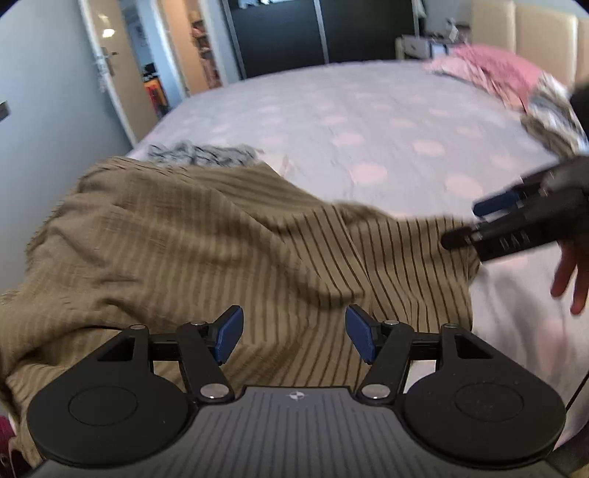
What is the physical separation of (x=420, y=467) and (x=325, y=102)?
898 millimetres

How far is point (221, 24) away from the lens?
1.52m

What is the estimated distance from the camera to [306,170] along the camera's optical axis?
490 mm

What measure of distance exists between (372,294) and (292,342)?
0.306 feet

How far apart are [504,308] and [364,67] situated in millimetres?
1344

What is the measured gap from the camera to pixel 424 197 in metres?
0.39

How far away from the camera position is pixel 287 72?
1244mm

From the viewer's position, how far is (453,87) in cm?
83.0

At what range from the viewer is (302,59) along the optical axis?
6.120 feet

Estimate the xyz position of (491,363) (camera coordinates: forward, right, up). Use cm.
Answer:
(6.2, 5.8, -3.4)

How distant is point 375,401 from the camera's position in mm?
58

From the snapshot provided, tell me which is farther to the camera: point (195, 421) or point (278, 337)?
point (278, 337)

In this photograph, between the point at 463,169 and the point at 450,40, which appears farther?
the point at 450,40

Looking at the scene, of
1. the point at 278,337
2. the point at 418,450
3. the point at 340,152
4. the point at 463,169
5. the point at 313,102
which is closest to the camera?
the point at 418,450

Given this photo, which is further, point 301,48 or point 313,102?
point 301,48

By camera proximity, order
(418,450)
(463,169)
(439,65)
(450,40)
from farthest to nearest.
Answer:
(450,40) > (439,65) > (463,169) > (418,450)

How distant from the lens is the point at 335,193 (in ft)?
1.39

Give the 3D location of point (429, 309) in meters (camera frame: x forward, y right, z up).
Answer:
(0.251, 0.132, -0.060)

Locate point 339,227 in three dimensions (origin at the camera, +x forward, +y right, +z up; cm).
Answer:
(29.4, 4.5, 2.4)

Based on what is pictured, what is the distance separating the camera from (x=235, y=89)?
115.5 cm

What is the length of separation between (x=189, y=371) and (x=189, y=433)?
2.5cm

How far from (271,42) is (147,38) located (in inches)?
61.66

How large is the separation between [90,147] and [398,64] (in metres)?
1.85
